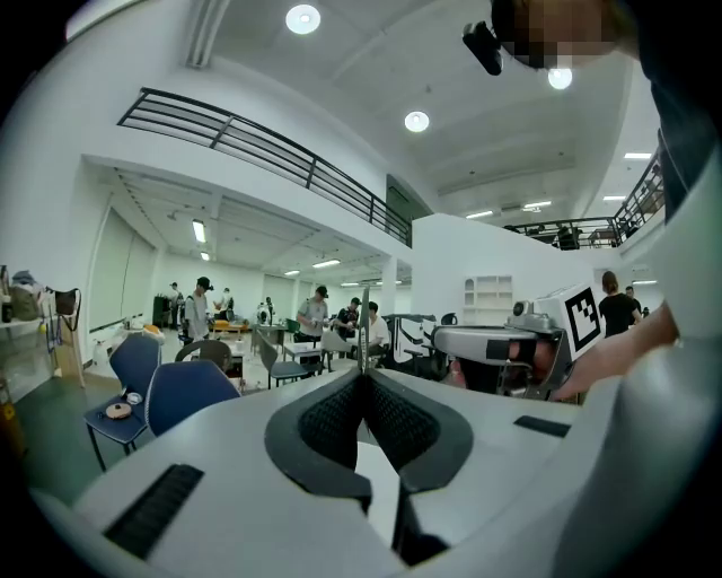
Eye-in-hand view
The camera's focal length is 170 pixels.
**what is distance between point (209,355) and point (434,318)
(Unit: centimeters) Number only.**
411.4

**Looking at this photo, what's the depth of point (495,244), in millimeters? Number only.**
3399

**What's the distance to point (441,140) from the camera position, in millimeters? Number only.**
4311

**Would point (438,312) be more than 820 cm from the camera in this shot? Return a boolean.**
false

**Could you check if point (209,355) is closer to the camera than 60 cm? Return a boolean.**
false

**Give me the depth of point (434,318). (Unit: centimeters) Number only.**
379.6

